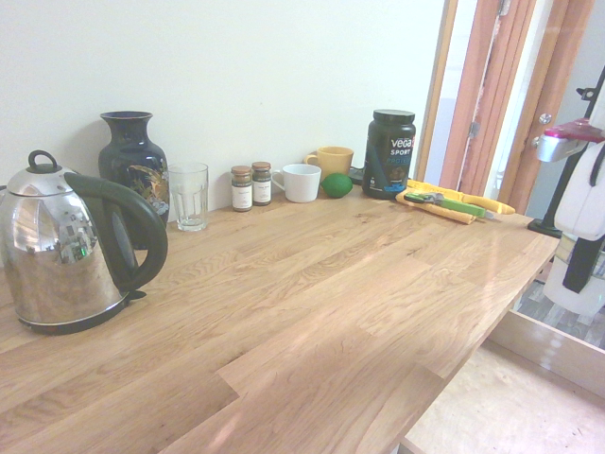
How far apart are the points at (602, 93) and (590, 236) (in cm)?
13.5
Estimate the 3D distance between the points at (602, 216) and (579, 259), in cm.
12.2
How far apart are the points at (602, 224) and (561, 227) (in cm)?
2.9
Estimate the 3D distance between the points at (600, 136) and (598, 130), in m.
0.024
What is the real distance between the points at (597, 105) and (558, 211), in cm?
11.0
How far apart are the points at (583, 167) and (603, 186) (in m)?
0.021
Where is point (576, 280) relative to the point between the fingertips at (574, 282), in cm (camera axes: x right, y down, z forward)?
-0.5, -0.4, -1.0
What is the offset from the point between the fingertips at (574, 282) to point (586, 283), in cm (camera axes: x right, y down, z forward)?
0.3, -0.1, -1.4
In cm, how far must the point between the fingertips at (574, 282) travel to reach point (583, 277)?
2.0
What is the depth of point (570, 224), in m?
0.318
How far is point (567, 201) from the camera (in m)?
0.316
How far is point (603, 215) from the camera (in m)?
0.299
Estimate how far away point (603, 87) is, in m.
0.333
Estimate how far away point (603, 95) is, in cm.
33.2
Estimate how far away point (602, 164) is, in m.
0.287
